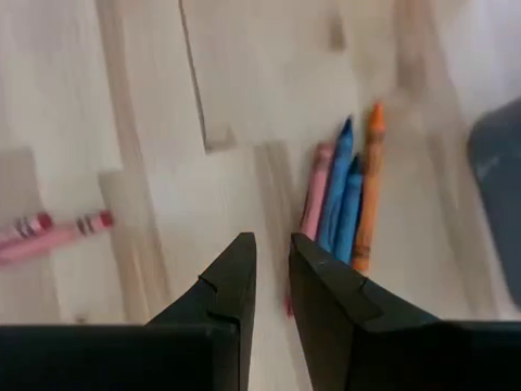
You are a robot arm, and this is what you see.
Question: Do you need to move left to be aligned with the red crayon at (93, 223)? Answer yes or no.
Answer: yes

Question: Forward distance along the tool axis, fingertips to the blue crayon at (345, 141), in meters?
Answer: 0.091 meters

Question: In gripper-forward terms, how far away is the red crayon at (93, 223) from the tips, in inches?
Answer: 2.6 inches

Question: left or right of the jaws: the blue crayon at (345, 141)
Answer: right

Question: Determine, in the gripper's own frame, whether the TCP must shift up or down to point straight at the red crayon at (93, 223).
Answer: down

